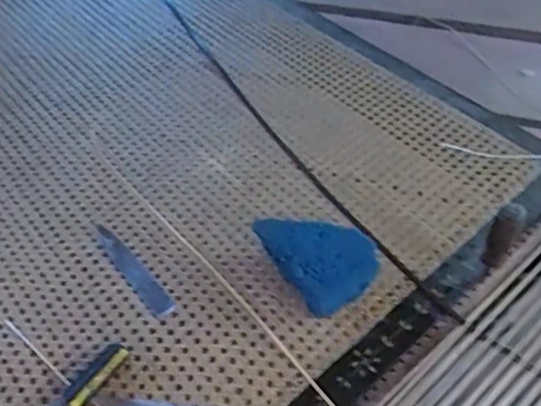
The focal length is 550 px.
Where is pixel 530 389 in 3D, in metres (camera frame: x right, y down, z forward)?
(0.217, 0.156, 0.463)

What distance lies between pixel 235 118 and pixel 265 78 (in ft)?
0.329

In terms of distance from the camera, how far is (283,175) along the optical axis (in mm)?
668

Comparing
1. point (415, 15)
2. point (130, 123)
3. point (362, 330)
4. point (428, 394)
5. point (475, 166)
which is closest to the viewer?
point (428, 394)

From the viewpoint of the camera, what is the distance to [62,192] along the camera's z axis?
2.238ft

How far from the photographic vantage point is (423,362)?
1.684 feet

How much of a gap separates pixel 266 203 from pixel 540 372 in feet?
1.067

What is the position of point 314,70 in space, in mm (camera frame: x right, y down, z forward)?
(64, -193, 808)

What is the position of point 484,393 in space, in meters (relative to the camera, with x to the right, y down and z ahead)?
(0.183, 0.163, 0.472)

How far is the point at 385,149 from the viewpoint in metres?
0.689

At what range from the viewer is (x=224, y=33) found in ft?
2.888

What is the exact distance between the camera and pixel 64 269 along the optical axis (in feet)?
1.990

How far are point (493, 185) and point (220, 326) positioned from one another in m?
0.355

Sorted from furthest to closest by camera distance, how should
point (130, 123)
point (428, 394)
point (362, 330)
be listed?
point (130, 123) → point (362, 330) → point (428, 394)

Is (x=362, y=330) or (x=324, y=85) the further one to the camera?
(x=324, y=85)

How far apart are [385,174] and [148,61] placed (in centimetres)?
40.6

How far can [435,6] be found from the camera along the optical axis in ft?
4.458

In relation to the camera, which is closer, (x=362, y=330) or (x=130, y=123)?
(x=362, y=330)

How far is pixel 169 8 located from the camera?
35.67 inches

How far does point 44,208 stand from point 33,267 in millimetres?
94

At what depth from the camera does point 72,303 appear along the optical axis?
578 millimetres

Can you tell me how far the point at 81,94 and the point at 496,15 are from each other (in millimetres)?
1067

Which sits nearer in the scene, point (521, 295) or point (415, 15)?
point (521, 295)
